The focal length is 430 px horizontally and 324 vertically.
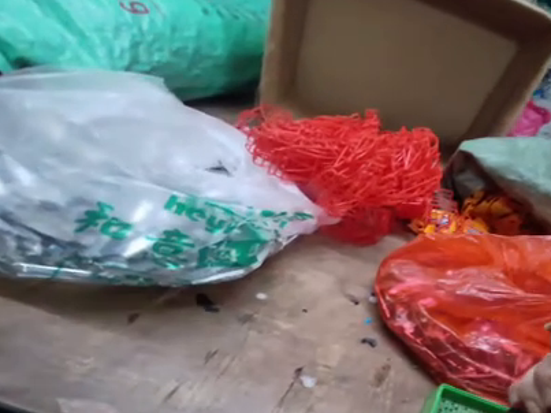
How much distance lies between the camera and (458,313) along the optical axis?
15.68 inches

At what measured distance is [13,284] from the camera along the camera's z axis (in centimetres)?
42.5

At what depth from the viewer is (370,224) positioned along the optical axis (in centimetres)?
57.1

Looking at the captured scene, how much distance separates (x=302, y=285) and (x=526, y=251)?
0.247m

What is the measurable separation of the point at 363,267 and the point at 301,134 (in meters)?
0.201

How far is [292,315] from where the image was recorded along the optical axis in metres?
0.434

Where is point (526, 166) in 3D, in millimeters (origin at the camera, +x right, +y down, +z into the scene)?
(329, -82, 573)

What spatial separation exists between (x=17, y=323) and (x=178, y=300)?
0.117 m

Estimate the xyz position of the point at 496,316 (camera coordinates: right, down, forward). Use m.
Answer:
(0.216, 0.133, 0.387)

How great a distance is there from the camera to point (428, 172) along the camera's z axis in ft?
1.913

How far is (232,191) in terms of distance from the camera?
483 millimetres

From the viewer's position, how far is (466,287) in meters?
0.374

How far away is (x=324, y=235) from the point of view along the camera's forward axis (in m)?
0.569

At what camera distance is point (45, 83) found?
47.1cm

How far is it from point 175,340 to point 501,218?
1.762 ft

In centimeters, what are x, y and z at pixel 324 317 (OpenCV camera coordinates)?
(4.3, 14.4, 43.6)
